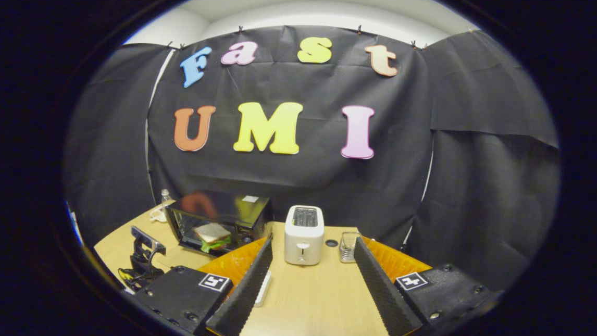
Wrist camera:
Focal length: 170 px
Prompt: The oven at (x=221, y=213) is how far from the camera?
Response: 466 mm.

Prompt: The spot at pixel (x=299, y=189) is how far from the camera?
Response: 833 mm.

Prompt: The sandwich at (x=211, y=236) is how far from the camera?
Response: 493 mm.

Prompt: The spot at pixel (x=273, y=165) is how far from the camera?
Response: 838 mm.

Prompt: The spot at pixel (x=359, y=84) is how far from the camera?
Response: 745 mm.

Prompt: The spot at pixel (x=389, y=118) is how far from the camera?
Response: 745 mm.

